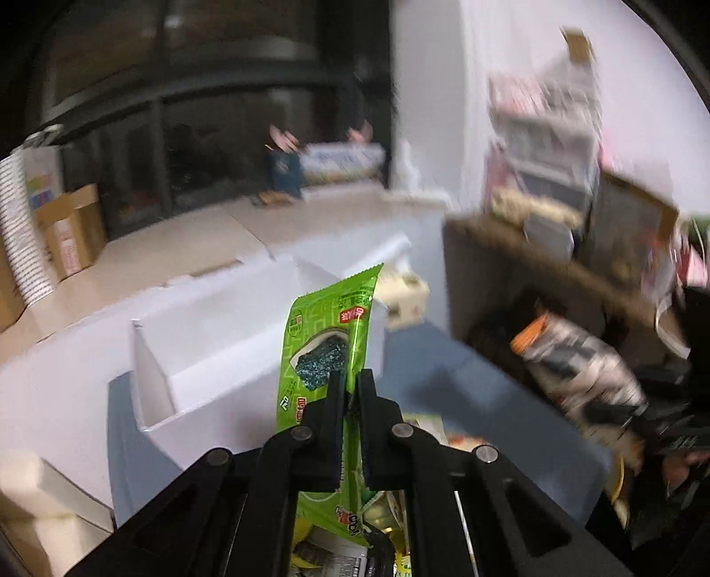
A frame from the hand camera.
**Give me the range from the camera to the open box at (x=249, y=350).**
approximately 415 mm

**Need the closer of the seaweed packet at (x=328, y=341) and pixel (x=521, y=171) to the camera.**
the seaweed packet at (x=328, y=341)

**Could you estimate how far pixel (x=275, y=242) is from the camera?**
approximately 469 mm

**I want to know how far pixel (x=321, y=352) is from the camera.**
approximately 137 mm

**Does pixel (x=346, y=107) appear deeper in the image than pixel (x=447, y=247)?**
yes

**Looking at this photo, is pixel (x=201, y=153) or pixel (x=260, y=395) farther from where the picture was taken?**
pixel (x=201, y=153)

